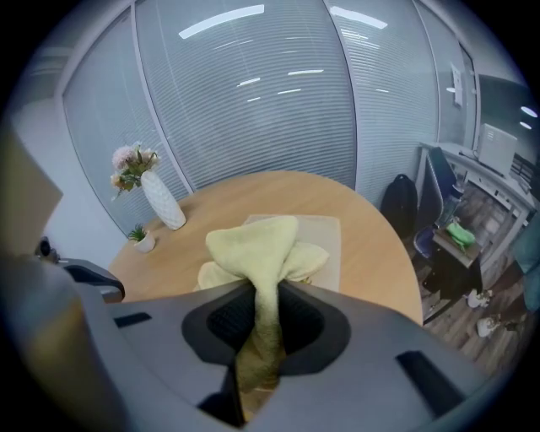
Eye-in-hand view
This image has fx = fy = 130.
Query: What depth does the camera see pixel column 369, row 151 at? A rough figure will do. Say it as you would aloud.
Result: Sixty-seven centimetres.
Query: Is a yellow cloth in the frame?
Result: Yes.
